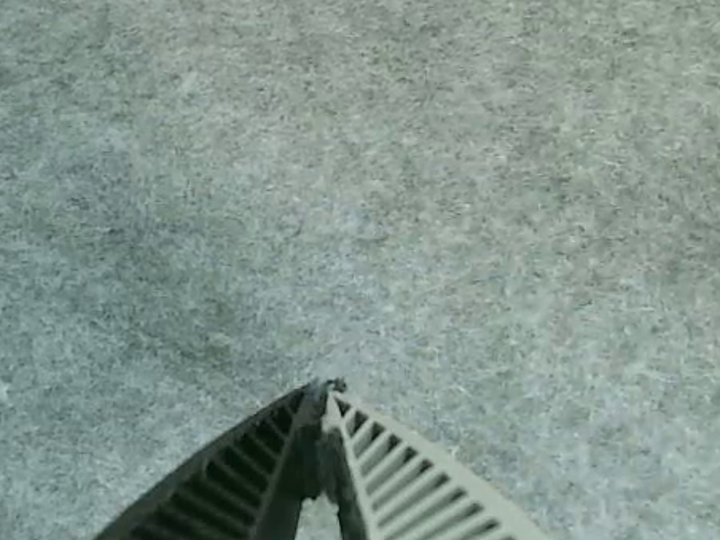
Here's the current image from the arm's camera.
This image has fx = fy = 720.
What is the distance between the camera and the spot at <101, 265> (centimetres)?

20.5 cm

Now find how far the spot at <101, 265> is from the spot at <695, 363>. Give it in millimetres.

173 mm

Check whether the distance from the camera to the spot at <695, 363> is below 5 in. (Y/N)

N

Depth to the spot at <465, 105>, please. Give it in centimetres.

23.7 cm

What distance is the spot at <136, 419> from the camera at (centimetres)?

18.9 cm

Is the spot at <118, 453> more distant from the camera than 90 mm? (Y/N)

Y

